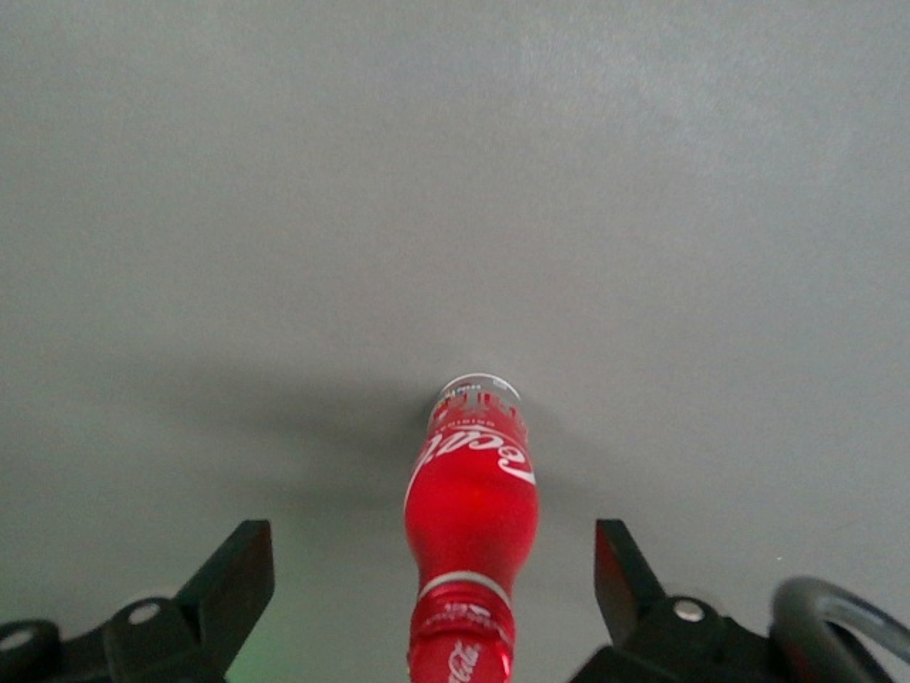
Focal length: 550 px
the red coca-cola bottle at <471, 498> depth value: 170 millimeters.
